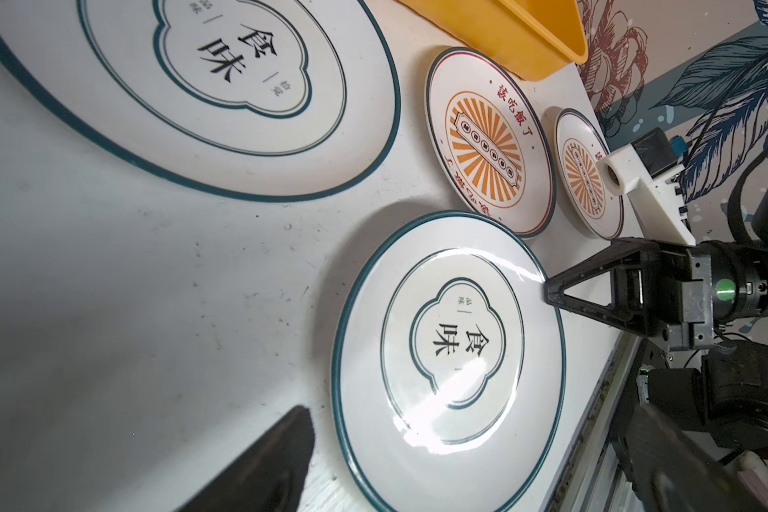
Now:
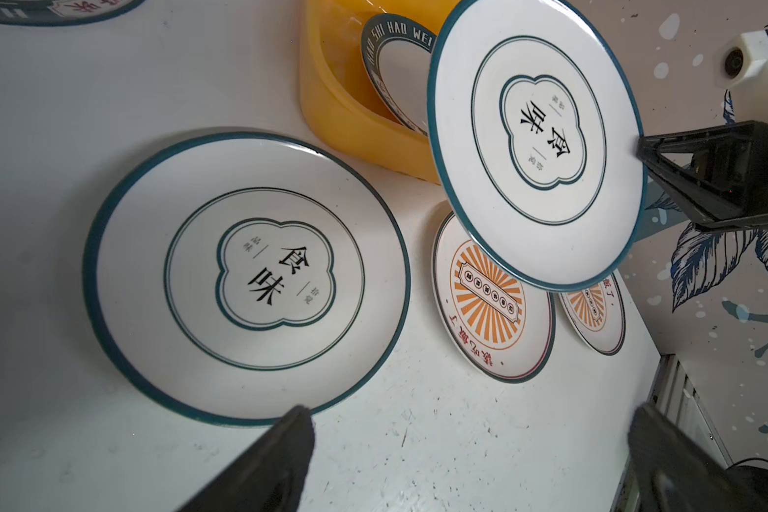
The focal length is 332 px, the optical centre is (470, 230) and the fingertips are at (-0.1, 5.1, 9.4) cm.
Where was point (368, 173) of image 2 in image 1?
out of view
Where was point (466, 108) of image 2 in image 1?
out of view
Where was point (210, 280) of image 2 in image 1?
[146, 28]
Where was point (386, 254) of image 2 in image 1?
[371, 71]
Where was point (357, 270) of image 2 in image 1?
[337, 78]
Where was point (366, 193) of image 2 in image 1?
out of view
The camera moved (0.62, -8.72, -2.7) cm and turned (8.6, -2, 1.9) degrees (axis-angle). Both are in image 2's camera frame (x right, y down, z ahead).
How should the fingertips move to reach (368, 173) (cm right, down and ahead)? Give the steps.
Same point in image 1: out of view, so can't triangulate
Depth ~ 31.2 cm
Right of the camera ~ -9.5 cm
Down from the camera ~ -5.0 cm
Offset = (right, down, depth) - fingertips = (-9.5, -5.0, 31.2) - (-0.1, 5.1, 9.4) = (-9.4, -10.1, 21.8) cm
Between the fingers? no
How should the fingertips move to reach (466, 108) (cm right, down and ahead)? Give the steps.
Same point in image 1: out of view, so can't triangulate
Depth ~ 18.0 cm
Right of the camera ~ -0.2 cm
Down from the camera ~ -6.2 cm
Offset = (right, down, depth) - fingertips = (-0.2, -6.2, 18.0) - (-0.1, 5.1, 9.4) = (-0.1, -11.3, 8.6) cm
Between the fingers? no
